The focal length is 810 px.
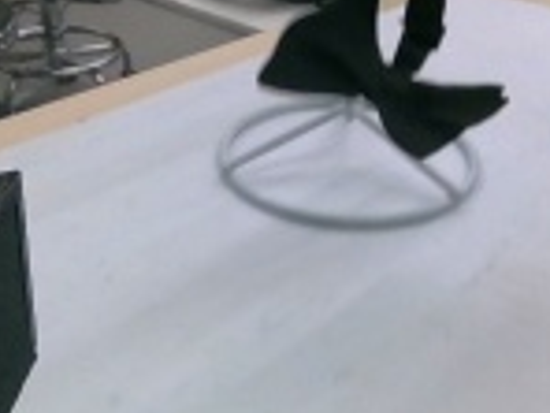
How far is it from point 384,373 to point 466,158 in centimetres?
18.3

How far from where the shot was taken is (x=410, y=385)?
0.288 meters

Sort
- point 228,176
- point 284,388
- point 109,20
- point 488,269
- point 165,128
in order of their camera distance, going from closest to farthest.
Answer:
1. point 284,388
2. point 488,269
3. point 228,176
4. point 165,128
5. point 109,20

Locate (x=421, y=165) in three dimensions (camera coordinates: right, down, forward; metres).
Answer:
(0.078, -0.022, 0.430)

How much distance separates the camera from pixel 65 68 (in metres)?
1.962

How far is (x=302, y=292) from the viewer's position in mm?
334

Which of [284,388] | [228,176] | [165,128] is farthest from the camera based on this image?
[165,128]

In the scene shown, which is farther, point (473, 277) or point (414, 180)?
point (414, 180)

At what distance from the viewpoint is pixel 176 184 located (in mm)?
410

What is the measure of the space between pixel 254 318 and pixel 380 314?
5.0 cm

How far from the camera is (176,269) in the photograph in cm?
34.5

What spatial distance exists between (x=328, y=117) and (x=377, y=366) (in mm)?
215

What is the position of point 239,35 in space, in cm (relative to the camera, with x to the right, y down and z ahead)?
(-11.4, -54.6, 255.1)

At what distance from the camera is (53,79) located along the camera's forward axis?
6.449 feet

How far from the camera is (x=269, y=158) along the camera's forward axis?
1.434ft

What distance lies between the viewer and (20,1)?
8.614 feet

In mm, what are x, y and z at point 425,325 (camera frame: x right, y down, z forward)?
(59, 46, 317)

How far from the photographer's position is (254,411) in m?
0.275

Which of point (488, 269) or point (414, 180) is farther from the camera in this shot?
point (414, 180)

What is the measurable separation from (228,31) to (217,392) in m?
2.378

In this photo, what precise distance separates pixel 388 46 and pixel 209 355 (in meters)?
0.347

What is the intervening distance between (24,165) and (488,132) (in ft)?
0.863
